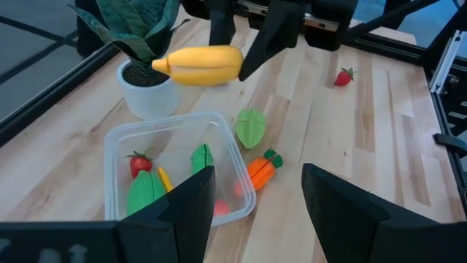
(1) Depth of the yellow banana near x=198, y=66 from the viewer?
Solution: 7.2 inches
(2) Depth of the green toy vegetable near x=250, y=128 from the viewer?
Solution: 15.8 inches
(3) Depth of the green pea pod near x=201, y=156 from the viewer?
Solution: 14.0 inches
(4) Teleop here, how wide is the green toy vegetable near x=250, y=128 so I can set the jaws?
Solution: 1.9 inches
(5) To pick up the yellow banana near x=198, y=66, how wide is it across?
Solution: 1.2 inches
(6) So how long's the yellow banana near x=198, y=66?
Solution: 2.9 inches
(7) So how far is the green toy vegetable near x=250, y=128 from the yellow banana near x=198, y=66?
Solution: 9.0 inches
